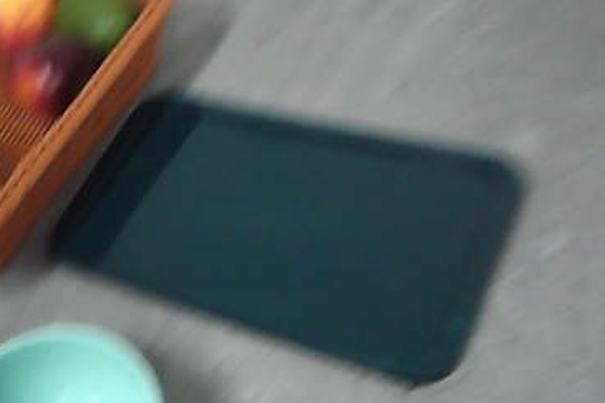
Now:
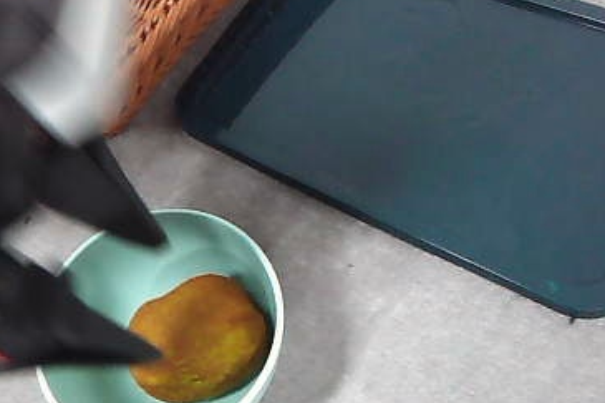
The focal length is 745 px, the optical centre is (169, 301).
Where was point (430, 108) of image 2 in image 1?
[269, 226]
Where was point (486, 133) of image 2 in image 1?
[317, 241]
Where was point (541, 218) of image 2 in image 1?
[371, 305]
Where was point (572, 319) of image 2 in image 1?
[411, 387]
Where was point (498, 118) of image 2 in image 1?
[325, 228]
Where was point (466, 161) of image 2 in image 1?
[305, 266]
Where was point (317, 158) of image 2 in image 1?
[181, 276]
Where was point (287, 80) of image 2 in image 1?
[147, 214]
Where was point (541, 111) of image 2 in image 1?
[358, 219]
